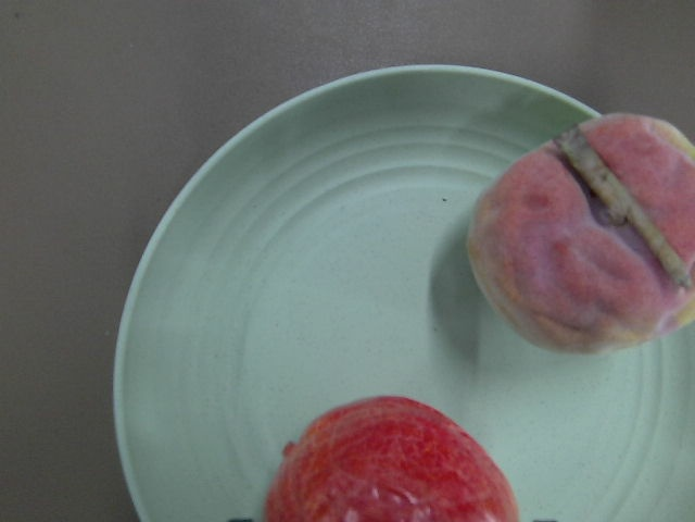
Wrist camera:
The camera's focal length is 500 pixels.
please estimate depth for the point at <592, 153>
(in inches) 5.7 inches
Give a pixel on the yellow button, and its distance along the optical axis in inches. Not found
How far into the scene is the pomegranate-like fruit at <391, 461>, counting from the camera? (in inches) 6.1 inches
